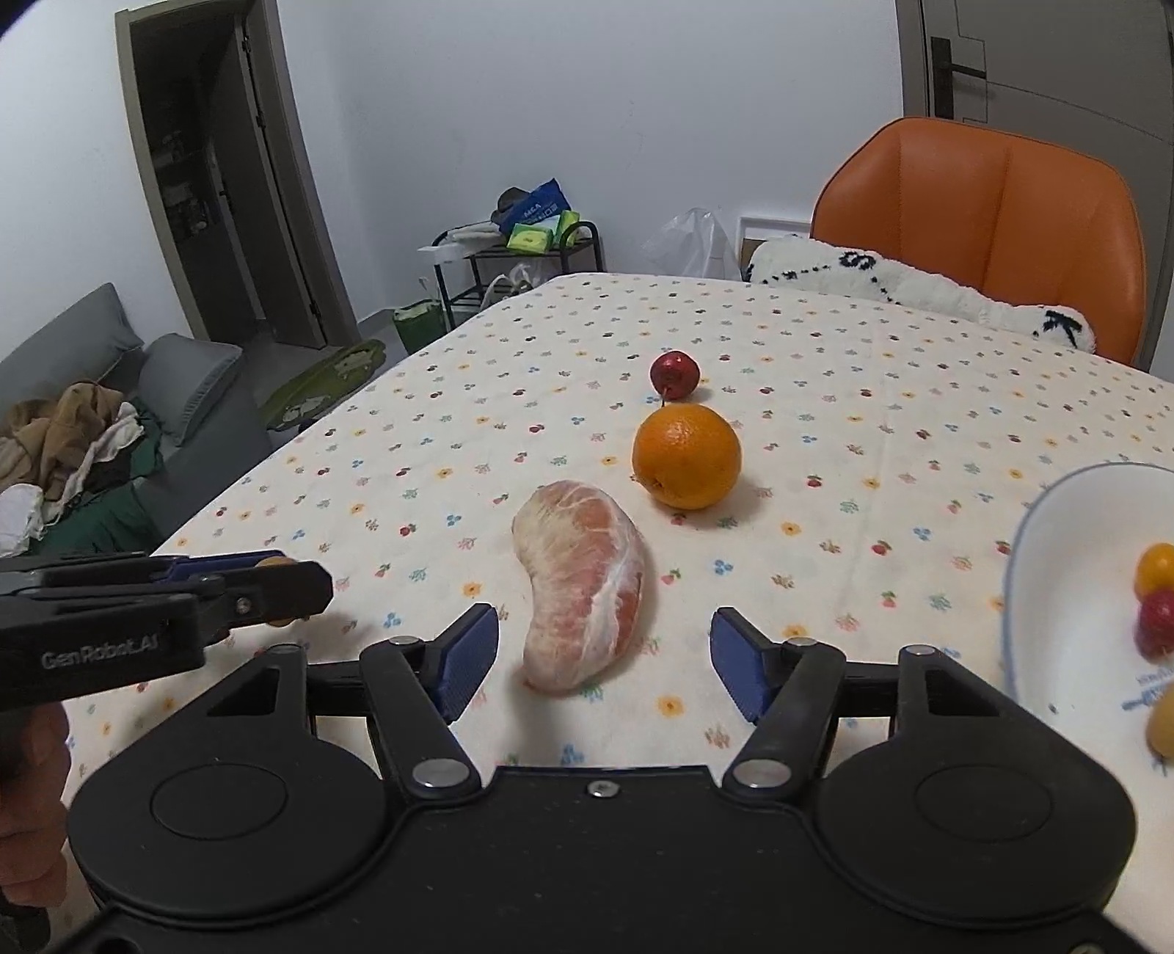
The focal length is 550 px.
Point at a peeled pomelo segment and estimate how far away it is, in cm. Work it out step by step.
Position in the image: (583, 581)
Opposite edges: (531, 590), (645, 581)
Size in pixels = √((645 − 531)² + (590 − 581)²) = 114 px
True size ≈ 3.9 cm
Distance = focal length × true size ÷ size in pixels = 550 × 3.9 ÷ 114 = 18.8 cm
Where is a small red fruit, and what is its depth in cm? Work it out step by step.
Position in the image: (673, 373)
Opposite edges: (654, 387), (697, 364)
Size in pixels = √((697 − 654)² + (387 − 364)²) = 49 px
True size ≈ 2.6 cm
Distance = focal length × true size ÷ size in pixels = 550 × 2.6 ÷ 49 = 29.2 cm
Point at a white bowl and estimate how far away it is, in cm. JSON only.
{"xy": [1064, 515], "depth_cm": 14.1}
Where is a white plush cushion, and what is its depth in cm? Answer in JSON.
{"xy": [918, 290], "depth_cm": 54.5}
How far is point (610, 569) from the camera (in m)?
0.179
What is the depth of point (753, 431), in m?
0.260
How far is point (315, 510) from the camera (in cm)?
25.6
